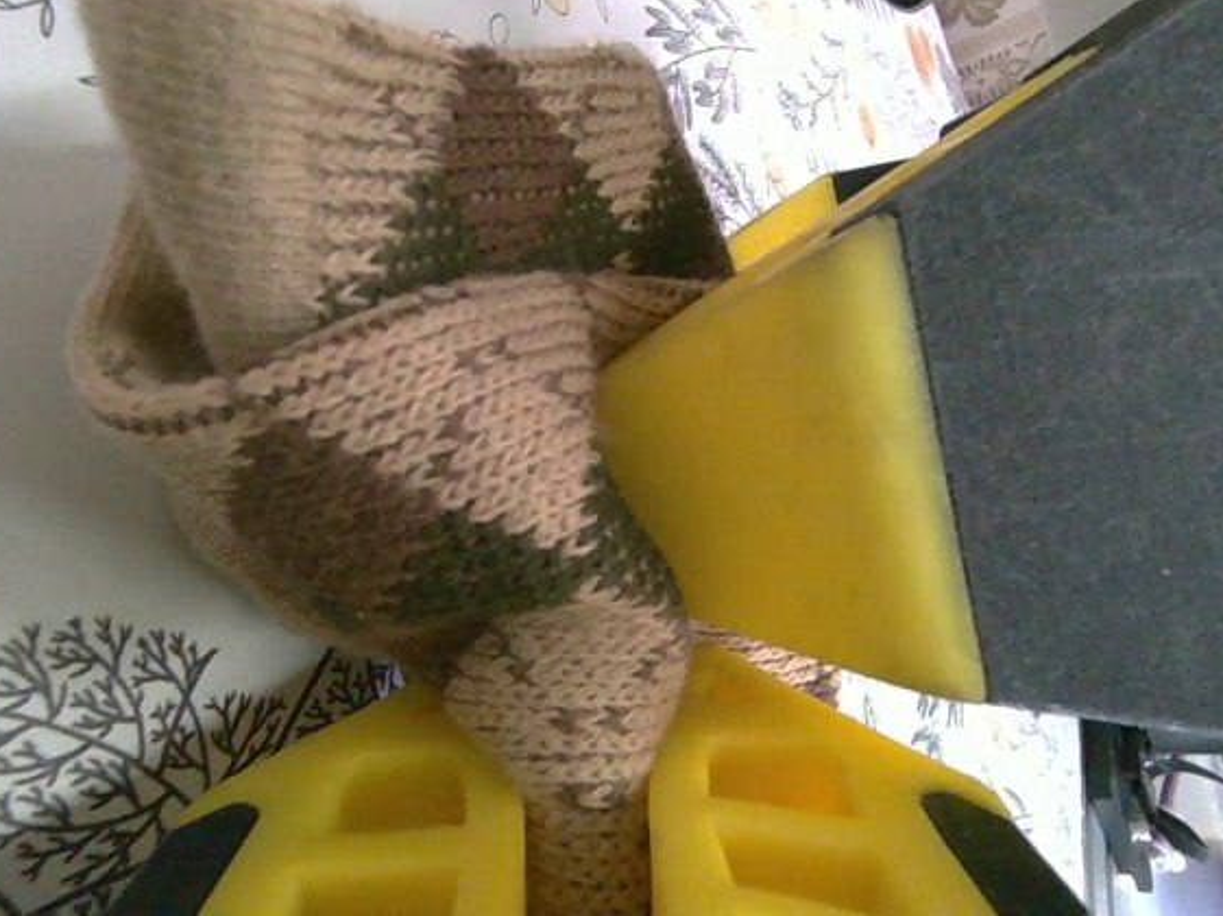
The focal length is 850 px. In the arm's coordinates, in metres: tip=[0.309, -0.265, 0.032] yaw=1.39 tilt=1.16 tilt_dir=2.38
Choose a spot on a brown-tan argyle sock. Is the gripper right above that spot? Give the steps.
Brown-tan argyle sock: at (410, 415)
Where the gripper would land: (463, 713)
Offset right in the picture ≈ -0.044 m
Offset up in the picture ≈ 0.015 m
Picture right, in the arm's axes = (cos(yaw), sin(yaw)) = (cos(1.39), sin(1.39)) = (0.180, 0.984)
Picture up, in the arm's axes = (-sin(yaw), cos(yaw)) = (-0.984, 0.180)
Move = offset right × picture right + offset up × picture up = -0.044 × (0.180, 0.984) + 0.015 × (-0.984, 0.180) = (-0.023, -0.041) m
New position = tip + move = (0.309, -0.265) + (-0.023, -0.041) = (0.286, -0.306) m
Length of the move = √((-0.023)² + (-0.041)²) = 0.047 m
Lined up (within 0.02 m)? 0.047 ≥ 0.02, so no
